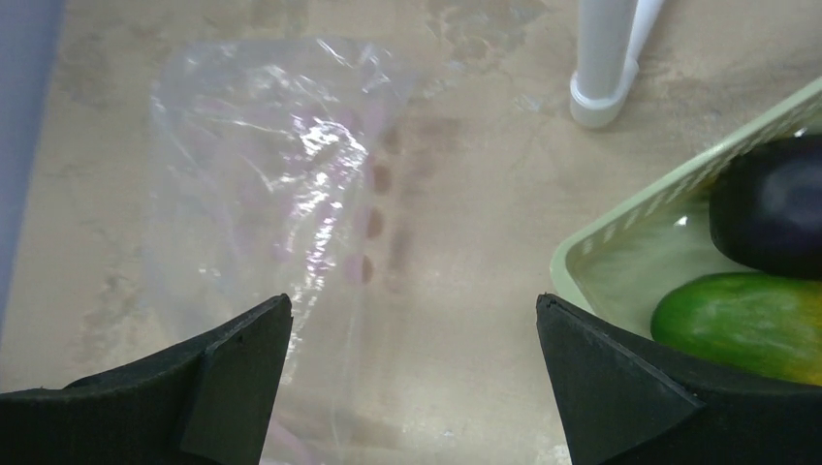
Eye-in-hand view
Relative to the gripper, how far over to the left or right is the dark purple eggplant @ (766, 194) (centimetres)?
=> right: 18.2 centimetres
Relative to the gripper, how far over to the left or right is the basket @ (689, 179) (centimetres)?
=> right: 14.9 centimetres
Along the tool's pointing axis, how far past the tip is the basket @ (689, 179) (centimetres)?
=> 9.5 centimetres
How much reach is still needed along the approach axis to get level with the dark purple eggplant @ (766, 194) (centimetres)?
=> 8.1 centimetres
